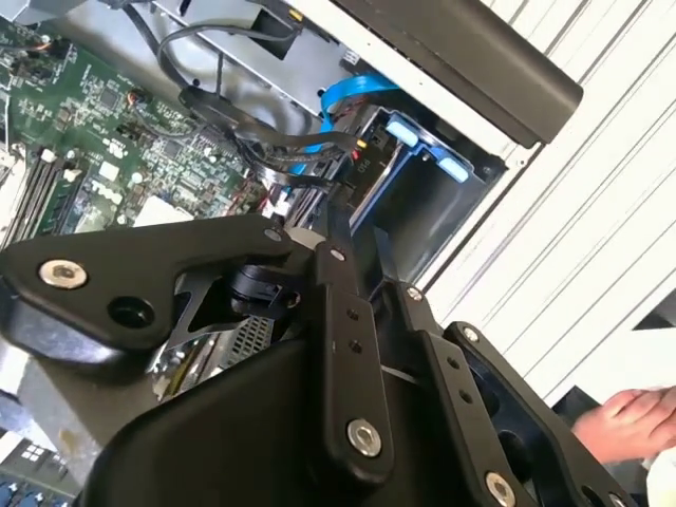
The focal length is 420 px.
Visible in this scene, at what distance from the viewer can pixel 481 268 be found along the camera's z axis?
399 millimetres

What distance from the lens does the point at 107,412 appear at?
0.209ft

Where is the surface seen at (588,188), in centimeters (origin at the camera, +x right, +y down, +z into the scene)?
(22.4, -5.6, 36.9)

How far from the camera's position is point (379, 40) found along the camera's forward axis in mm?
178

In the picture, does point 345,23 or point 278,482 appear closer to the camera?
point 278,482

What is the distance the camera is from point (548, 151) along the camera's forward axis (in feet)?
1.174

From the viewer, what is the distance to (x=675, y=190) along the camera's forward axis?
36.9 centimetres

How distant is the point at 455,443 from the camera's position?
7.2 centimetres

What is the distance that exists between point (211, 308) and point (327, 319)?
3.2 centimetres

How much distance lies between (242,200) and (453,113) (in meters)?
0.212

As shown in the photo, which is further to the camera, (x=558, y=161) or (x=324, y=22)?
(x=558, y=161)

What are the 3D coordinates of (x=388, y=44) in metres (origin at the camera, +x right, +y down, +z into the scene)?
(0.022, -0.089, 0.179)

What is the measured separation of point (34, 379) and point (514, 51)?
204 mm

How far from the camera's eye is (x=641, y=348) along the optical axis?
1.775ft

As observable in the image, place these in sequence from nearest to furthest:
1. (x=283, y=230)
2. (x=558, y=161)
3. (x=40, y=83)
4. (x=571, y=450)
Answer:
(x=571, y=450) → (x=283, y=230) → (x=40, y=83) → (x=558, y=161)

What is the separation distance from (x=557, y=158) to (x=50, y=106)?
0.420 metres

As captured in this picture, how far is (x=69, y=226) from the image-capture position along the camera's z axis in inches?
14.17
